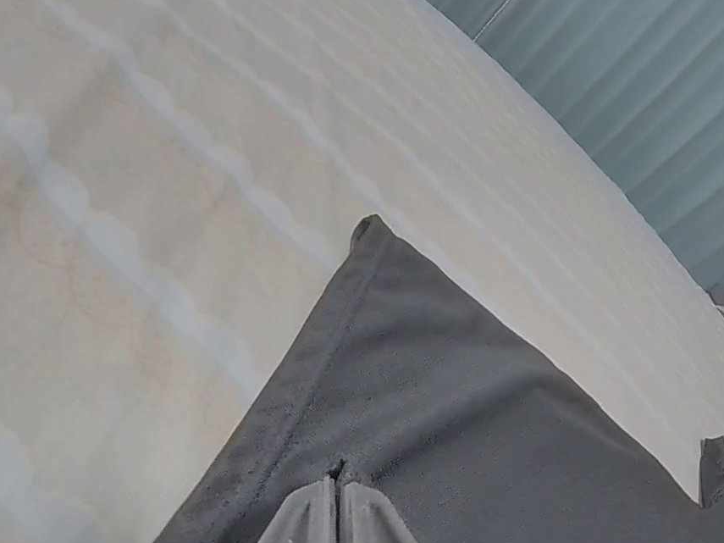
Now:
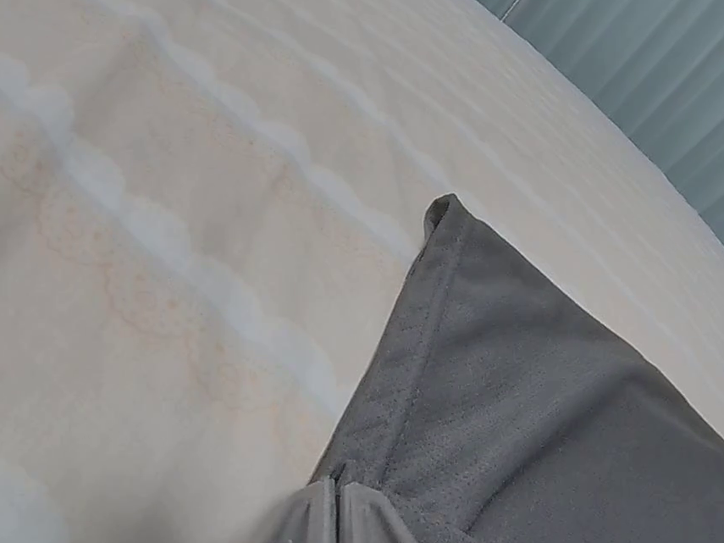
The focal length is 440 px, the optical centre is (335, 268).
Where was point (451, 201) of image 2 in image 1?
[374, 221]
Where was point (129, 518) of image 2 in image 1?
[78, 461]
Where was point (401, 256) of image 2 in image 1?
[324, 267]
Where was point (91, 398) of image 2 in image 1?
[54, 370]
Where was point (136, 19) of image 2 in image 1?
[107, 49]
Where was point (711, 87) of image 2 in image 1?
[677, 110]
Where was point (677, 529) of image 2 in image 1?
[574, 520]
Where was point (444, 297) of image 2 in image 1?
[355, 304]
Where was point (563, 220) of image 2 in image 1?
[497, 237]
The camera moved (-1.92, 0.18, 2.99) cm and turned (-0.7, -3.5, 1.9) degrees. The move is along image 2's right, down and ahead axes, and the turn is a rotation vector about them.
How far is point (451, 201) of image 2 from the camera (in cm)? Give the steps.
Same point in image 1: (374, 221)
Lens distortion: small
Without the rotation = (374, 221) rotated by (0.7, 3.5, -1.9) degrees = (400, 213)
Parallax in x = 400 − 451 = -51 px
Pixels from centre = 400 − 335 = 65 px
Depth = (focal length × move right − pixels from centre × move ahead) ÷ parallax = (440 × (-1.92) − 65 × 2.99) ÷ (-51) = (-844.8 − 194.35) ÷ (-51) = -1039.15 ÷ (-51) = 20.4 cm
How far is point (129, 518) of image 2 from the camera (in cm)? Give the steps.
Same point in image 1: (78, 461)
Lens distortion: too large to triangulate
Depth by eye ≈ 8.0 cm
